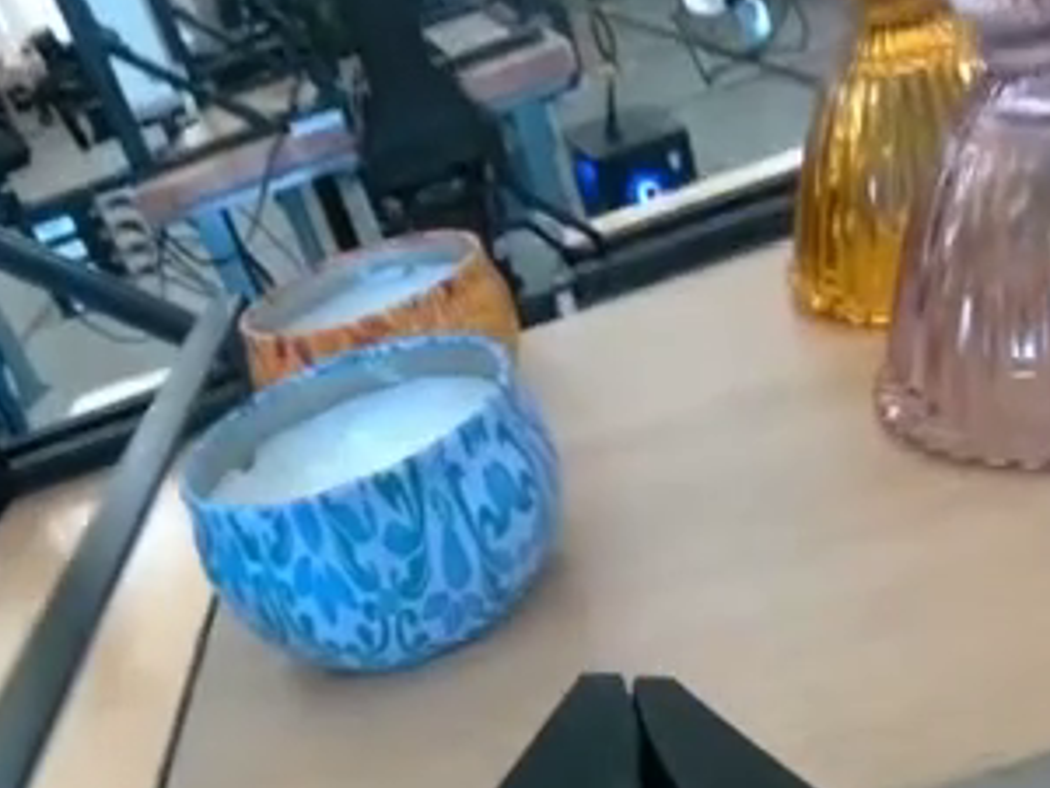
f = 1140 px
Not the length, the width: how wide is the blue tin @ <369, 572>? (in inches)
Best guess: 2.2 inches.
What's the depth to the blue tin @ <369, 572>? (in inches)
Close to 6.6 inches.
